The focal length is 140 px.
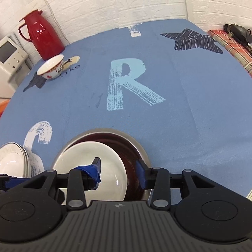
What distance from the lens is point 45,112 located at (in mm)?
347

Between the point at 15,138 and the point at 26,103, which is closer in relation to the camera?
the point at 15,138

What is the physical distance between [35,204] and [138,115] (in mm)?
230

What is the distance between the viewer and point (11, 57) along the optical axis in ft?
1.796

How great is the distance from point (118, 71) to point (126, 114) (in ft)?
0.503

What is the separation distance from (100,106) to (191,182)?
256 mm

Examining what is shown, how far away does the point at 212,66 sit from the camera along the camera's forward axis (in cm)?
28.9

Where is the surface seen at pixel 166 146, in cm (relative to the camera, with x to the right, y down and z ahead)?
(6.2, 3.2, 21.4)

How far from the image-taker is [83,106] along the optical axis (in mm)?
315

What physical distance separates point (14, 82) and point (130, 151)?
0.845m

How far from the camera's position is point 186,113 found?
237mm

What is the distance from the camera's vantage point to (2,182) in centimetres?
12.0

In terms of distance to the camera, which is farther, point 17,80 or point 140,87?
point 17,80

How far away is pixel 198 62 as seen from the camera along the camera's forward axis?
30.8cm

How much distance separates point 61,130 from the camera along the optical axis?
0.292m

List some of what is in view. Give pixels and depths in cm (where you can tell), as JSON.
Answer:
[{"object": "dark brown bowl", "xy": [120, 141], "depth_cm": 18.0}, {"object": "small red-patterned bowl", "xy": [51, 67]}, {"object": "white bowl", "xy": [80, 155], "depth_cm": 16.8}, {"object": "steel bowl", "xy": [139, 147]}, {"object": "red thermos", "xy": [42, 35], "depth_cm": 51.8}]

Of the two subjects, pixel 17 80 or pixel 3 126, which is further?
pixel 17 80

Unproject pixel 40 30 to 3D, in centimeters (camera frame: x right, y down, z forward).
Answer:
(-41.4, -47.0, 50.1)
